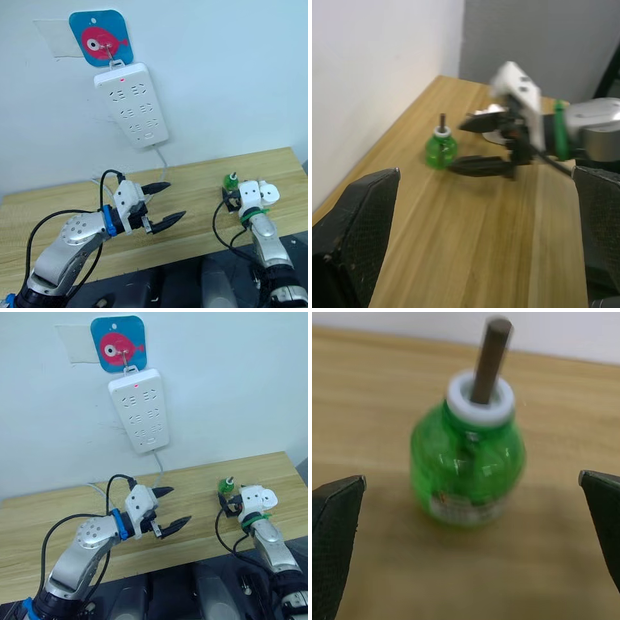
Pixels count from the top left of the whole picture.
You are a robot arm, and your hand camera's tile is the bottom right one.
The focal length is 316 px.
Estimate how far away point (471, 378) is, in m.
0.098
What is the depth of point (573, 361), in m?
0.197
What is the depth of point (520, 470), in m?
0.112
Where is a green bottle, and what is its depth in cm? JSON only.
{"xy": [469, 464], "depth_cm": 10.1}
